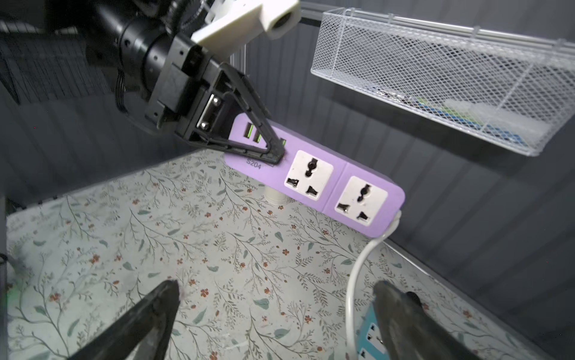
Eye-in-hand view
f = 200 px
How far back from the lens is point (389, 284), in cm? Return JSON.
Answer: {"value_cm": 8.6}
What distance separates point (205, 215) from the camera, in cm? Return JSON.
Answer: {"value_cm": 56.0}
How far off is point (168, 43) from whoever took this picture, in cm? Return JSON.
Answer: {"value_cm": 16.3}
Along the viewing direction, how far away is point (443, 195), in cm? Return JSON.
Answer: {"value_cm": 46.2}
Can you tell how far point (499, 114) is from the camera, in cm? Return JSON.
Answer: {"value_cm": 29.1}
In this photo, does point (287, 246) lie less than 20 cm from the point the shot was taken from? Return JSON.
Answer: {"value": false}
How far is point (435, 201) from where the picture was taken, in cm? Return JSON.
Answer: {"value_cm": 47.9}
